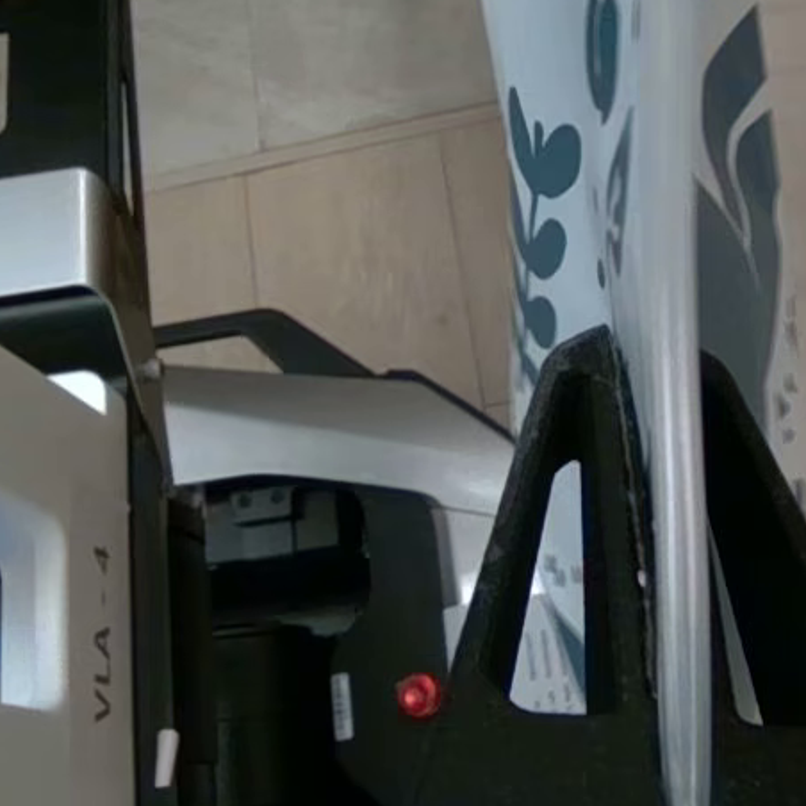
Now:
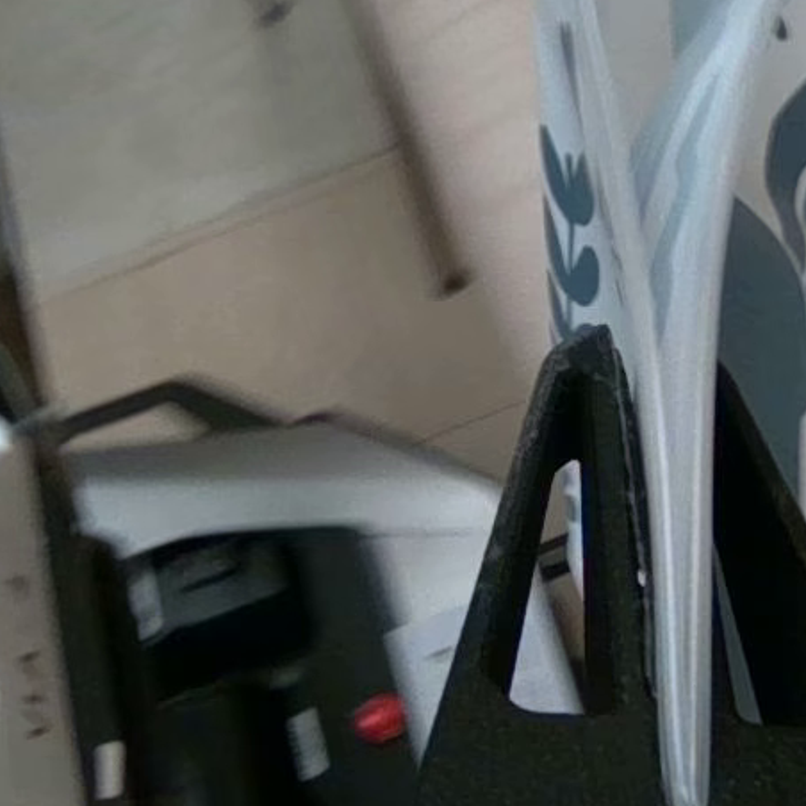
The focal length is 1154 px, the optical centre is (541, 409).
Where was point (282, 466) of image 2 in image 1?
[354, 420]
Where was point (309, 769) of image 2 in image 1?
[341, 730]
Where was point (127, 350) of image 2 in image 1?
[217, 262]
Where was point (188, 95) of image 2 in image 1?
[314, 6]
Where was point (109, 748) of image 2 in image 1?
[167, 735]
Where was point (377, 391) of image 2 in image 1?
[458, 345]
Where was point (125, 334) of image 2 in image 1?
[215, 242]
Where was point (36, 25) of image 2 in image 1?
out of view
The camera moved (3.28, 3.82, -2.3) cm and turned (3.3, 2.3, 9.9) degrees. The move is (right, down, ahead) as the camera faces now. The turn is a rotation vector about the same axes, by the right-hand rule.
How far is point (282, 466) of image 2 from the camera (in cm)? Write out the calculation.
In image 1: (354, 420)
Lens distortion: small
With the camera's turn undone = (354, 420) rotated by (-3.3, -2.3, -9.9) degrees = (316, 523)
Disparity in y = 523 - 466 = 57 px
Pixels from centre = 523 - 409 = 114 px
Depth = (focal length * move down - pixels from centre * move ahead) / disparity = (1154 * 3.82 - 114 * (-2.3)) / 57 = (4408.28 - (-262.2)) / 57 = 4670.48 / 57 = 81.9 cm
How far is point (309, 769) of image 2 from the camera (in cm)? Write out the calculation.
In image 1: (341, 730)
Lens distortion: small
With the camera's turn undone = (341, 730) rotated by (-3.3, -2.3, -9.9) degrees = (355, 840)
Disparity in y = 840 - 769 = 71 px
Pixels from centre = 840 - 409 = 431 px
Depth = (focal length * move down - pixels from centre * move ahead) / disparity = (1154 * 3.82 - 431 * (-2.3)) / 71 = (4408.28 - (-991.3)) / 71 = 5399.58 / 71 = 76.1 cm
